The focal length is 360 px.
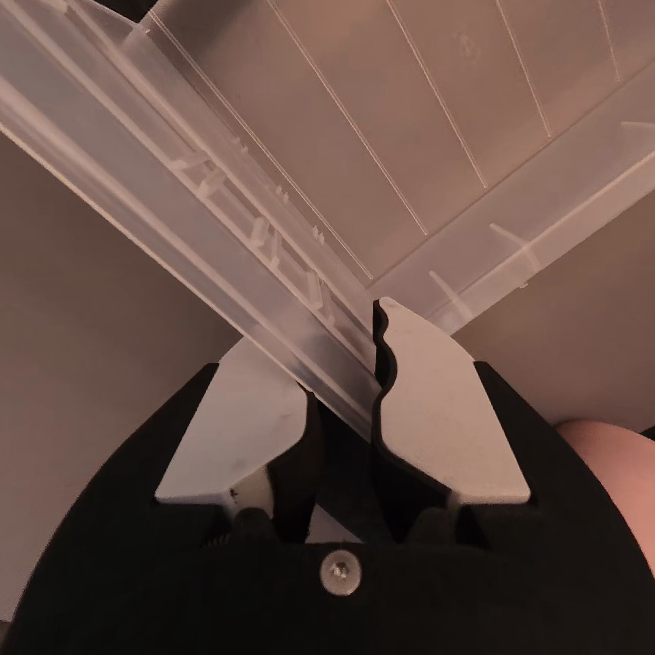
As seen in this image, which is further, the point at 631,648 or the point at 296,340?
the point at 296,340

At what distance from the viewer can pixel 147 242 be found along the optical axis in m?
0.067

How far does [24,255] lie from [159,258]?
0.134 m

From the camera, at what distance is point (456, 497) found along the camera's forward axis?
2.44 inches

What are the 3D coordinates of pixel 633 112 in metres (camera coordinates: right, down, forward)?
(0.129, -0.091, 0.141)

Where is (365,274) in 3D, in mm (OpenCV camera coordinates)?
(20, -27, 179)

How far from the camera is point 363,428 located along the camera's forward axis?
3.98 inches

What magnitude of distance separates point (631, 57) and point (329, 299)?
166 millimetres

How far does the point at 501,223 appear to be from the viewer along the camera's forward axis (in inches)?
6.08

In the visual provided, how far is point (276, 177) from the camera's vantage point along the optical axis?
0.154m

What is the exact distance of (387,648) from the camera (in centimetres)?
4.3

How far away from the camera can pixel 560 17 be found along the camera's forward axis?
0.133m

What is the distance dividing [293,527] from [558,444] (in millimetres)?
229

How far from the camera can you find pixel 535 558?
53 mm

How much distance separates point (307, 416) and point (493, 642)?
0.159 ft

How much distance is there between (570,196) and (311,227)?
11.0 centimetres

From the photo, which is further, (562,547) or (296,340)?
(296,340)

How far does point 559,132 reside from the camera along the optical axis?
0.506 feet

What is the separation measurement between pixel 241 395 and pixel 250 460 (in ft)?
0.062

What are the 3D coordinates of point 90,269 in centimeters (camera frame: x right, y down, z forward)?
(-10.4, -2.6, 16.5)
